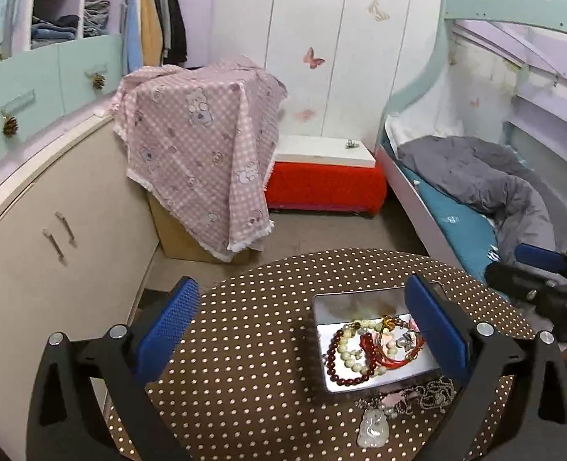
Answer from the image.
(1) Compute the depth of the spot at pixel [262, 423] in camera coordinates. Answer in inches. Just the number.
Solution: 7.4
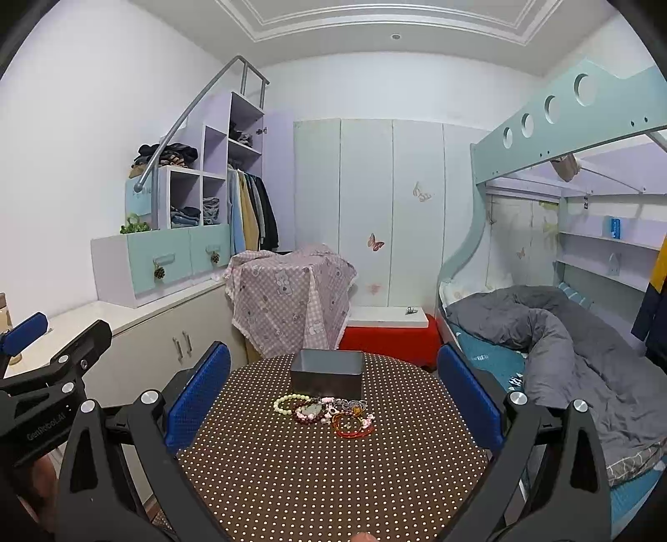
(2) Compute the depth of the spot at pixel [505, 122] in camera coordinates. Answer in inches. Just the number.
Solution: 39.1
